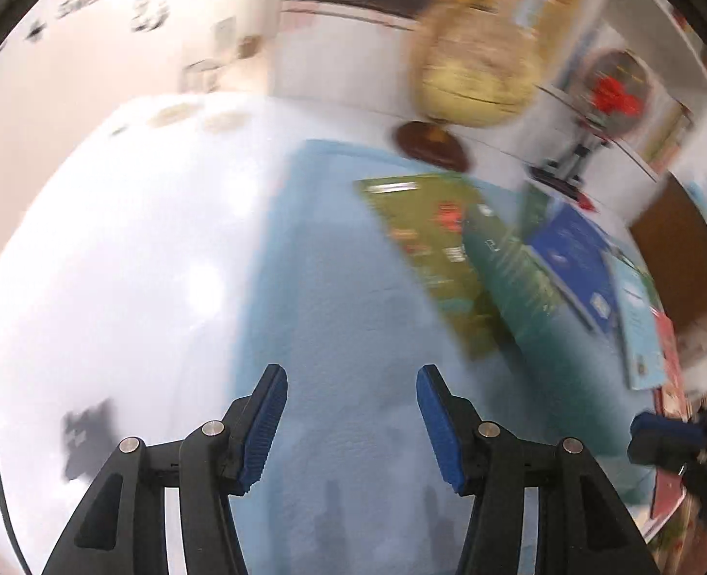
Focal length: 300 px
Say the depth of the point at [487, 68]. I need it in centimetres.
Around 23.5 centimeters.
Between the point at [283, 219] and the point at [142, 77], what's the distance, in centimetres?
Around 50.3 centimeters.
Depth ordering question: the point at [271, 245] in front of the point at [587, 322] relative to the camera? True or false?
True.
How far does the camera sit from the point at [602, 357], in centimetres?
Around 27.8 centimeters.
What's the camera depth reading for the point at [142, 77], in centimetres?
Around 36.6 centimeters.
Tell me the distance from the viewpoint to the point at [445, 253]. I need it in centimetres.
Around 29.5 centimeters.
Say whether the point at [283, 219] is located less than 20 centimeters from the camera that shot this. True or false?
False.
